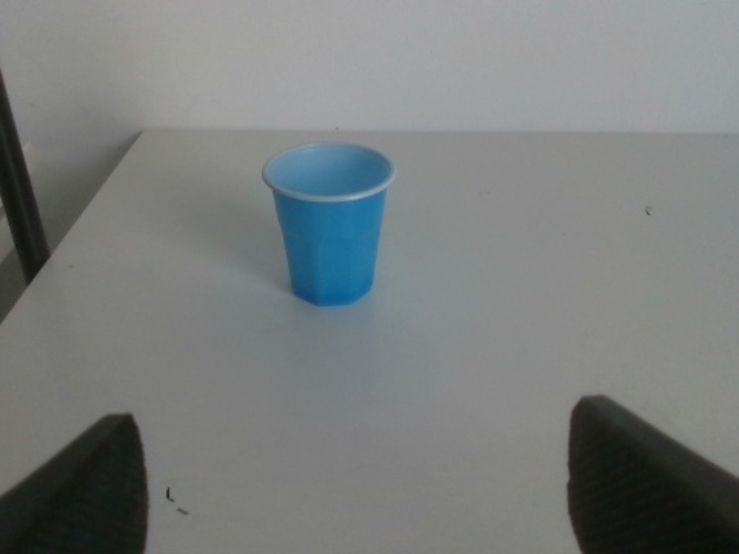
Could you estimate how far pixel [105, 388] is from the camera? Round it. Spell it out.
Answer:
thirty-five centimetres
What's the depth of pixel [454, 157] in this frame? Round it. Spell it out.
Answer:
sixty centimetres
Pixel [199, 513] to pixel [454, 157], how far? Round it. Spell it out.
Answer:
forty centimetres
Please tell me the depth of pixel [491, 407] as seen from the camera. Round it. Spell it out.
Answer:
thirty-four centimetres
